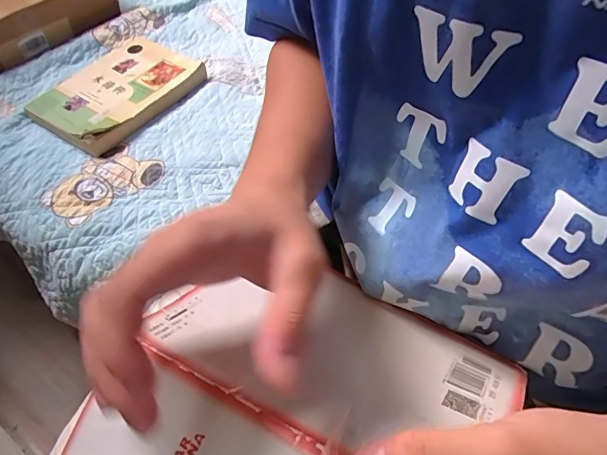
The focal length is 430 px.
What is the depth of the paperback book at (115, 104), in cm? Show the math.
Opposite edges: (24, 107), (205, 68)
Actual span ≈ 29.8 cm
Span in the image = sqrt((205 - 24)^2 + (107 - 68)^2) = 185 px
Distance from the camera = focal length * actual span / span in the image = 430 * 29.8 / 185 = 69.3 cm
